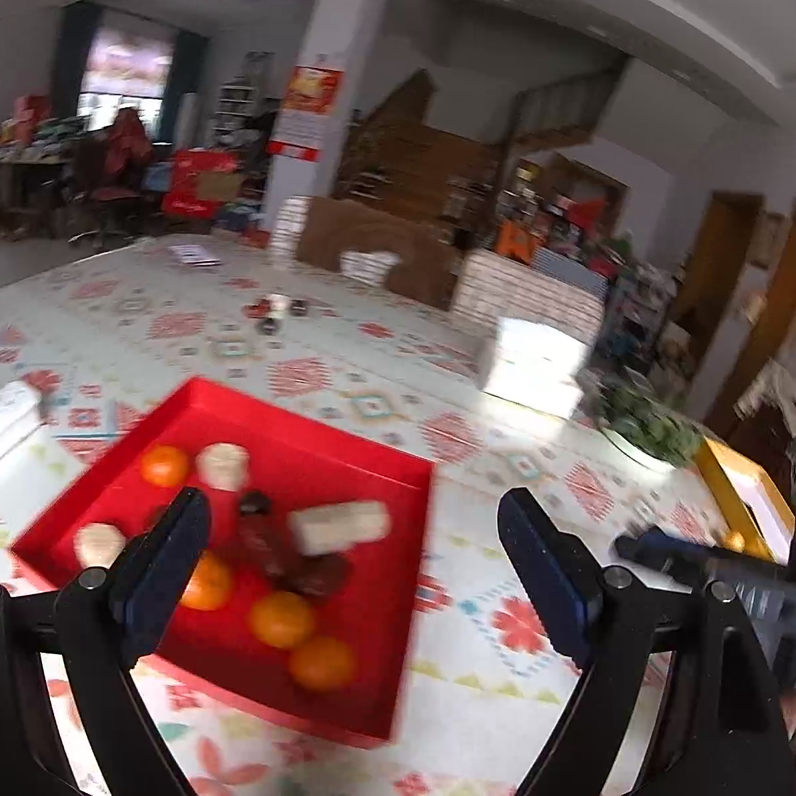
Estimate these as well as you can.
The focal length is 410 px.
[request] Between the pale block at column 339, row 523 and the white box at column 537, row 357, what's closest to the camera?
[reply] pale block
[request] Camera-to-red tray at column 388, row 463 range (centimetres)? A rough figure will do. Number only.
[reply] 35
[request] Does the width of the pale block at column 339, row 523 exceed 2 cm?
[reply] Yes.
[request] For this image, determine the depth of the green plant at column 647, row 423. Give it in centimetres. A rough figure will do. Number only.
[reply] 50
